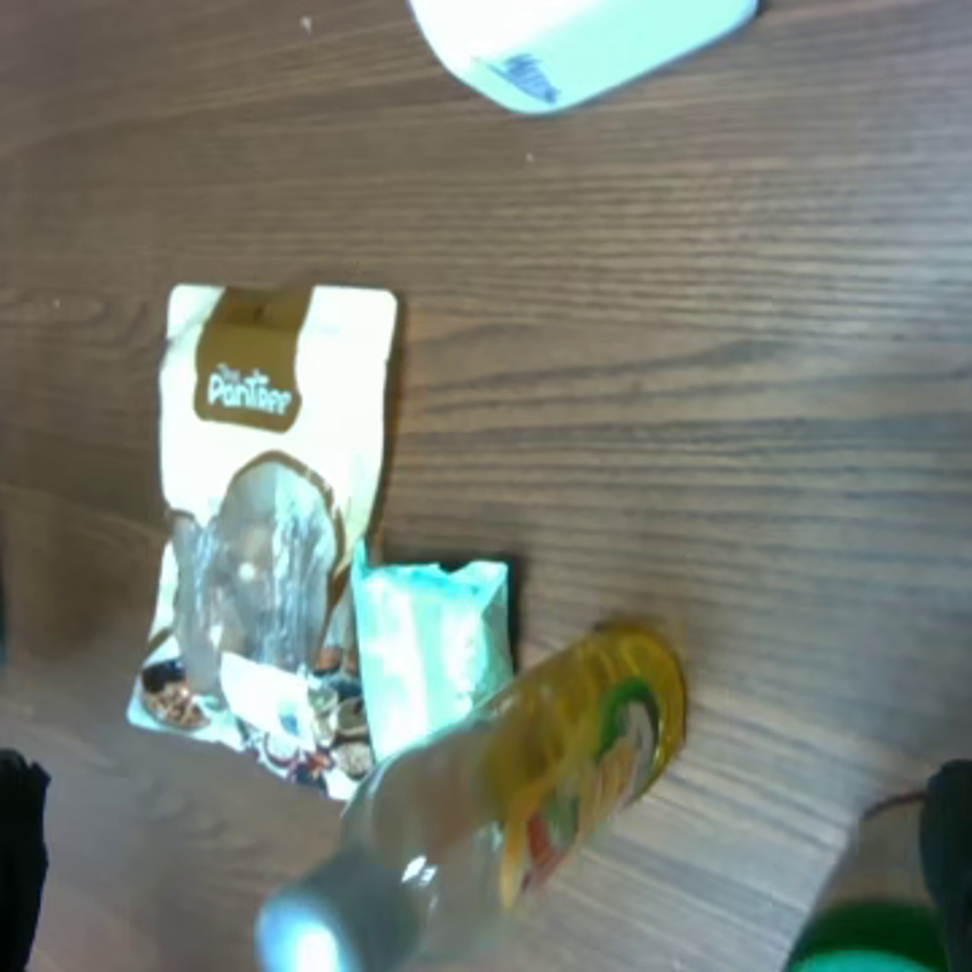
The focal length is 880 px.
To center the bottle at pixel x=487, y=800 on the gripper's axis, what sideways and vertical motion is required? 5 mm to the left / 97 mm down
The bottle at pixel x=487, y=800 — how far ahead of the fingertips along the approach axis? approx. 98 mm
